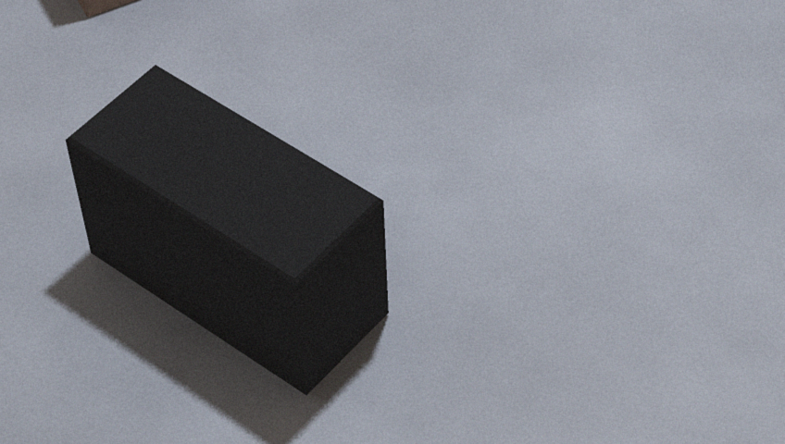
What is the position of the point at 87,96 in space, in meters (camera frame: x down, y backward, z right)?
(-0.031, -0.486, -0.074)

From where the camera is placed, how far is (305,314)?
1.336ft

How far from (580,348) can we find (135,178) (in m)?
0.10

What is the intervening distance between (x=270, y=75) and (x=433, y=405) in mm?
106

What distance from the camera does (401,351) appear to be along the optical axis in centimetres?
43.5

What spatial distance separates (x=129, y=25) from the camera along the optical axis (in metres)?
0.50

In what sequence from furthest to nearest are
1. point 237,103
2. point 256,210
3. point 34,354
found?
1. point 237,103
2. point 34,354
3. point 256,210

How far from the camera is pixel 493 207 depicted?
18.13 inches

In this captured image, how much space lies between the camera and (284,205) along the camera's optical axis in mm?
410

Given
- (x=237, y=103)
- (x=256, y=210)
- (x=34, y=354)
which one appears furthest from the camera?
(x=237, y=103)

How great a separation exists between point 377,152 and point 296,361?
72 mm

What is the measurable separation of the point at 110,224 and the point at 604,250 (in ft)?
0.36

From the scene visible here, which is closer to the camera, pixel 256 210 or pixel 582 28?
pixel 256 210

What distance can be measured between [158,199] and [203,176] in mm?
11

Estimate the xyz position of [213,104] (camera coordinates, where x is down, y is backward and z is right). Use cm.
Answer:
(-2.5, -42.9, -3.8)

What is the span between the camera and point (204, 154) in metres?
0.42

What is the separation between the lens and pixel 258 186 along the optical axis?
0.41 meters

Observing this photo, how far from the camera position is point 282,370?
0.43m

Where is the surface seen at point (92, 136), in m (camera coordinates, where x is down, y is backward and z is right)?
(-0.018, -0.424, -0.064)

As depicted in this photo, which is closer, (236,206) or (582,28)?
(236,206)

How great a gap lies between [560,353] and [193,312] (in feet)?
0.27

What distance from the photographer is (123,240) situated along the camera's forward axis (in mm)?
438
